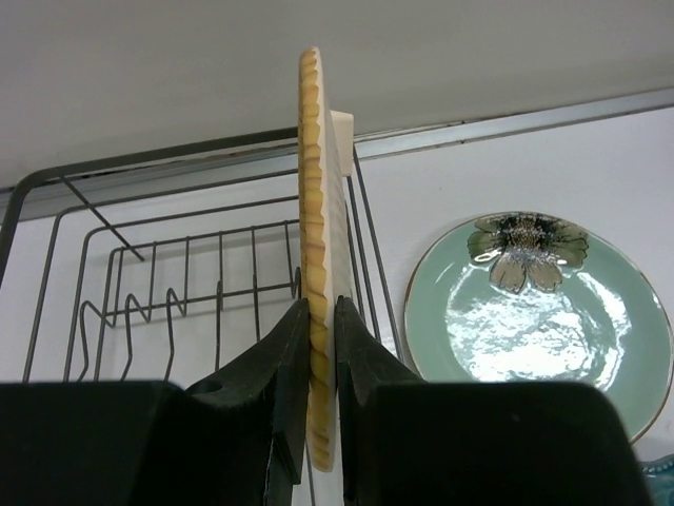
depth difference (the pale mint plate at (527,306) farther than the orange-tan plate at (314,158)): 0.192 metres
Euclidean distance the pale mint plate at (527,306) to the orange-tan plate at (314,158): 0.264 metres
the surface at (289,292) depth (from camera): 0.362 metres
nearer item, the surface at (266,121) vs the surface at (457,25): the surface at (457,25)
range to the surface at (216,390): 0.072 metres
